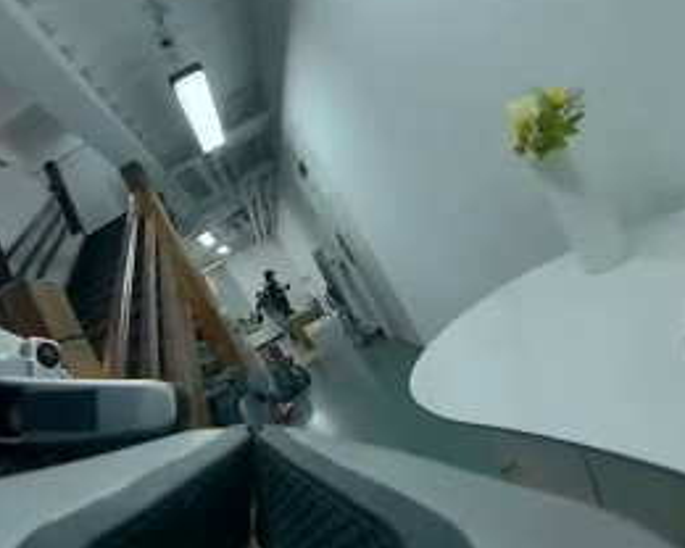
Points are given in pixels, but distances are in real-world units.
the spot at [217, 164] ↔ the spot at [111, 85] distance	171cm
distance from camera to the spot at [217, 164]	368cm
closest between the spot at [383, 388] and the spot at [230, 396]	The spot at [230, 396]
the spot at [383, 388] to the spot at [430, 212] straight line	164cm
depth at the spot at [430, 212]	177cm
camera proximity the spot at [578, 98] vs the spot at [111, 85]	The spot at [578, 98]
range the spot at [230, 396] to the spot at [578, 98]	194cm
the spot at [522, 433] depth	47cm
